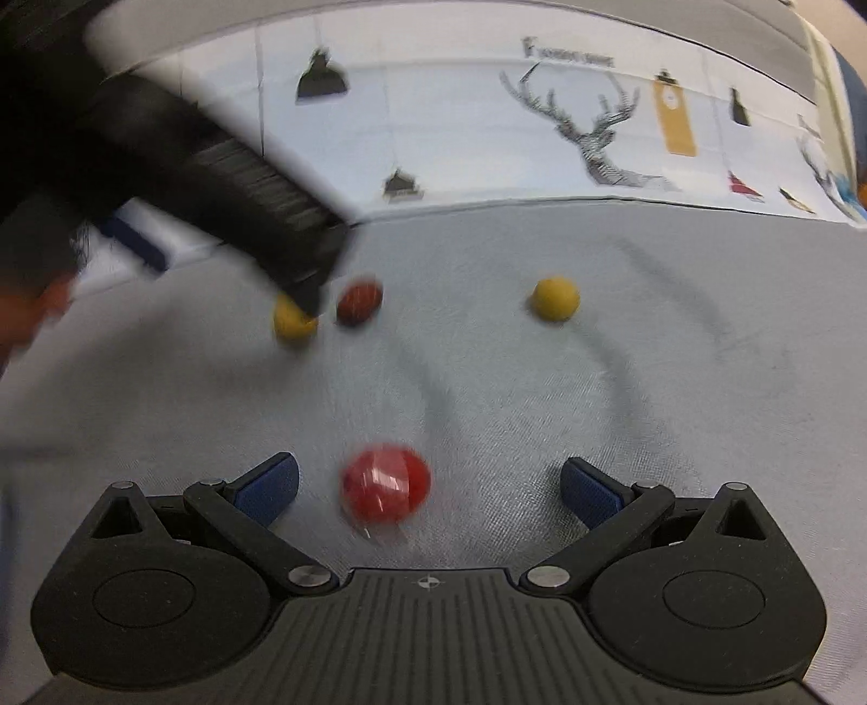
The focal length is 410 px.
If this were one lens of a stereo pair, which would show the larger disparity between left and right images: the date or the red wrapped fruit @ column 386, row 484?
the red wrapped fruit

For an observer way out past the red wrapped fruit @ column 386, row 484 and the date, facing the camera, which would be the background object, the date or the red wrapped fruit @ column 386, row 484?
the red wrapped fruit

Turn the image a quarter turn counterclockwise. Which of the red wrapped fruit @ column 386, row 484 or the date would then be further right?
the red wrapped fruit

